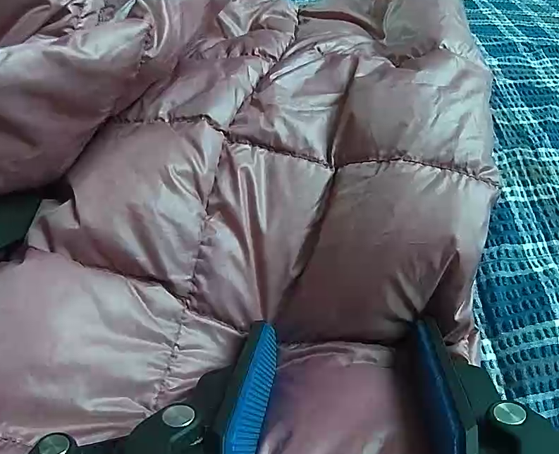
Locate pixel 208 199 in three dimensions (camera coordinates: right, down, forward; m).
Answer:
(-0.019, -0.007, 0.118)

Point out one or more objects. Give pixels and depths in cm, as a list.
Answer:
- jacket (269,192): 11.8 cm

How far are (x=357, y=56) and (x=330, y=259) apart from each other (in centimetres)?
7.6

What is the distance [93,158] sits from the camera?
0.122 meters

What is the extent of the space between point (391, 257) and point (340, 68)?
2.75 inches

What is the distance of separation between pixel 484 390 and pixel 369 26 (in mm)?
144

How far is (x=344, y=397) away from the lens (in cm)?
10.1

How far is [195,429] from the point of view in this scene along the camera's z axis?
0.075m

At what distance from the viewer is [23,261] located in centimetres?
11.4

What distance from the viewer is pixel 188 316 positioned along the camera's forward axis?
11.2cm

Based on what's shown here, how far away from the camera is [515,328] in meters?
0.124

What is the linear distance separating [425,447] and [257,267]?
62 mm

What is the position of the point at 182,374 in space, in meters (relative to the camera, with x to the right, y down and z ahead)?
(-0.025, 0.036, 0.103)

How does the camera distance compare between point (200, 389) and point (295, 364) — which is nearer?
point (200, 389)

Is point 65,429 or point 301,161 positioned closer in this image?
point 65,429

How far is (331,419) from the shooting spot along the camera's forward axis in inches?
3.81

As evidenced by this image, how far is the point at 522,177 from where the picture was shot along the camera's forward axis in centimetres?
16.4
